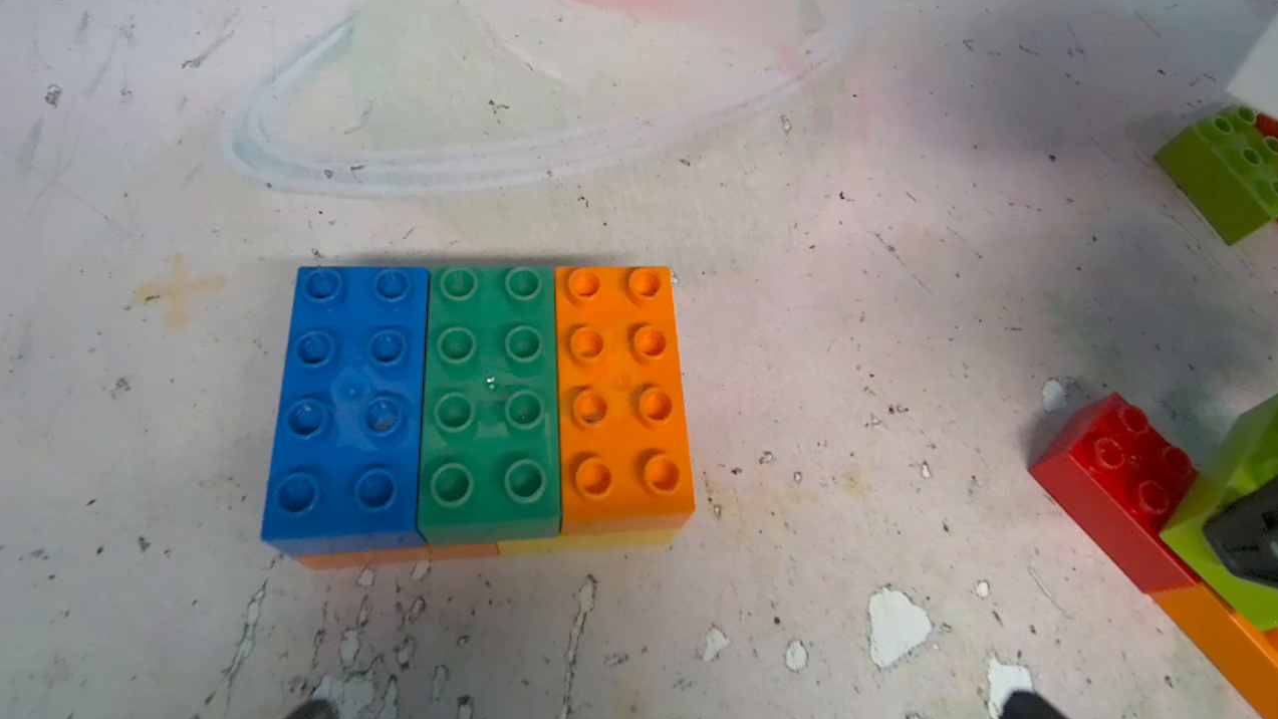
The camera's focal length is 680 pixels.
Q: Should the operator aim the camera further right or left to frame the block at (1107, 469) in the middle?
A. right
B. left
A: A
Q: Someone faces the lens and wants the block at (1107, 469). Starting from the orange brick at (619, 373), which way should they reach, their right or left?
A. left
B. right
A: A
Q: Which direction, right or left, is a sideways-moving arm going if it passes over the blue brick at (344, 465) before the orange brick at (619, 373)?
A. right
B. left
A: A
